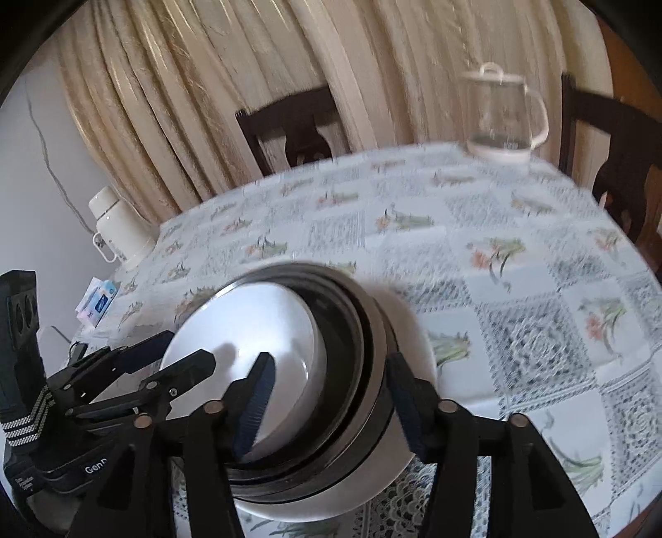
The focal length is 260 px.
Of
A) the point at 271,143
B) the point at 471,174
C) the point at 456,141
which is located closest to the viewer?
the point at 471,174

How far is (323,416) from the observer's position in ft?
0.350

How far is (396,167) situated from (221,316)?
1.416 ft

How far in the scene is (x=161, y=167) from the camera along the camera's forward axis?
776 millimetres

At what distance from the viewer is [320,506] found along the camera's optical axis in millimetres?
102

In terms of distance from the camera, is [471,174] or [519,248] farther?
[471,174]

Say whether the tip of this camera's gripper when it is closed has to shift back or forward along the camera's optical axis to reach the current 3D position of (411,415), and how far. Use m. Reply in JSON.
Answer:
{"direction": "back", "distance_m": 0.052}

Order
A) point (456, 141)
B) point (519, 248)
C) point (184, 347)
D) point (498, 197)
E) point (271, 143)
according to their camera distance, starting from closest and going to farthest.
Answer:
point (184, 347) < point (519, 248) < point (498, 197) < point (456, 141) < point (271, 143)

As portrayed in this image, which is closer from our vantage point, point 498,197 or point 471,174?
point 498,197

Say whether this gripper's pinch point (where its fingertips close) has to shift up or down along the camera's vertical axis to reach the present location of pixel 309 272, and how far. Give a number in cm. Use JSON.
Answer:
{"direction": "up", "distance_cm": 4.9}

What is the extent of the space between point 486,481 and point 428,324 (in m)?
0.138

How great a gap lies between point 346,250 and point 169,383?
24.3cm

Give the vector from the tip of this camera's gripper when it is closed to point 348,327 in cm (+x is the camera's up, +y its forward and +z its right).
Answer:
(1.7, 0.8, 0.8)

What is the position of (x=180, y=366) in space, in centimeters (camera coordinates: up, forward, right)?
(-4.5, 12.8, -9.1)

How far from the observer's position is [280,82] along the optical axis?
61.4cm

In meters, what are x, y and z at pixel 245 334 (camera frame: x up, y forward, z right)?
(-0.031, 0.172, -0.062)

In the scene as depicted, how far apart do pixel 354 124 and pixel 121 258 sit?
2.484ft

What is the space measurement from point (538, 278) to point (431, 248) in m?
0.126

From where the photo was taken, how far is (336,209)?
39.0cm

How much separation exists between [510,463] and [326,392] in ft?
0.287

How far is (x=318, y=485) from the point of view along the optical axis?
99 millimetres

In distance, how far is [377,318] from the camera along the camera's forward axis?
137 mm

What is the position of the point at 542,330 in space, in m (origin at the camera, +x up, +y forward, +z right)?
(-0.034, 0.161, 0.179)

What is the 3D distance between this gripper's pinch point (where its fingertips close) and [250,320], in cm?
7.2

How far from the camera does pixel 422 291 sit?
0.758 ft

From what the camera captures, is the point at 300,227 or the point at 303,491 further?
the point at 300,227

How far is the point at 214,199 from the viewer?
24.42 inches
